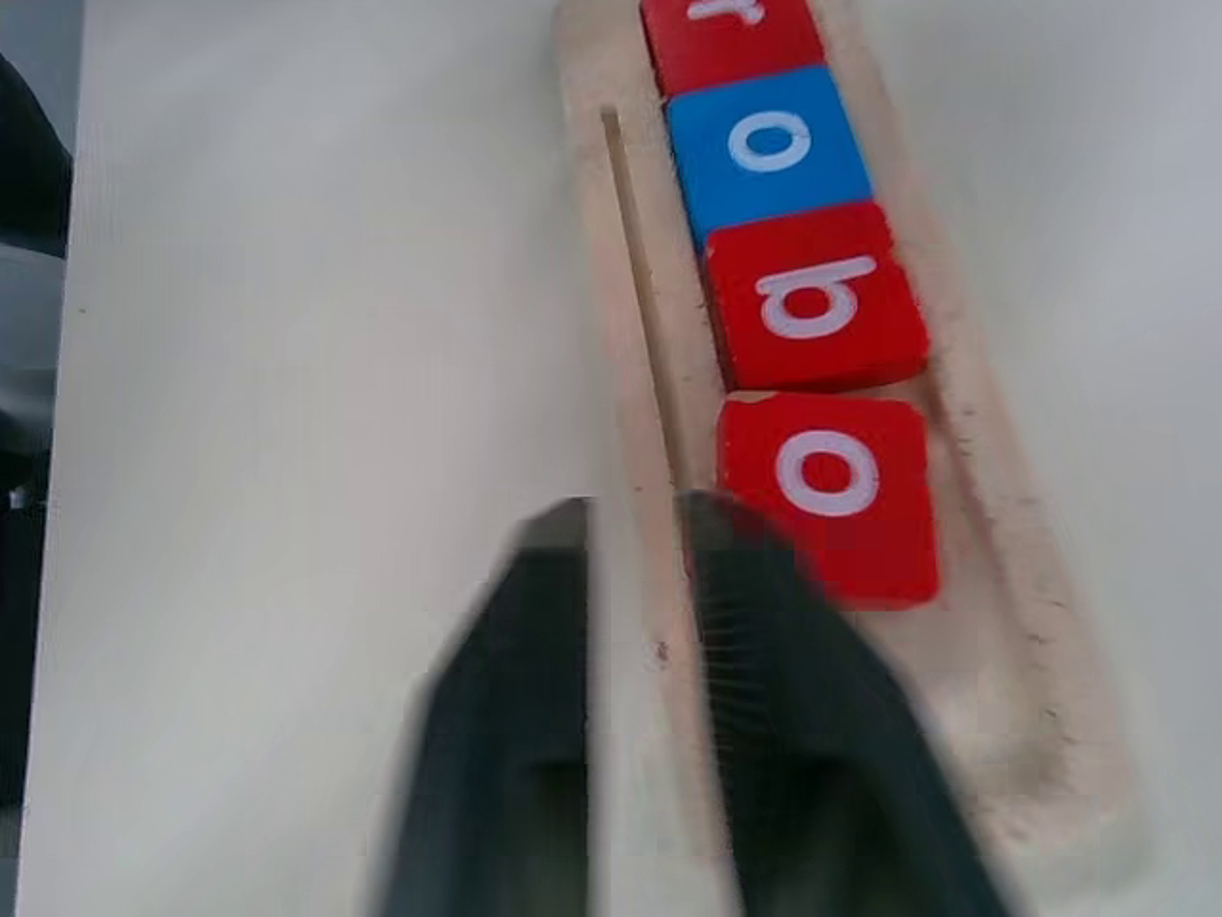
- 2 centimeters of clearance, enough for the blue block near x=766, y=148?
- no
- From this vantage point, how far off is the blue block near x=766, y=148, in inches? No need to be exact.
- Approximately 6 inches.
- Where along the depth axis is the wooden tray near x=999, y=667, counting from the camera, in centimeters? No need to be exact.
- The camera is 11 centimeters from the wooden tray near x=999, y=667.
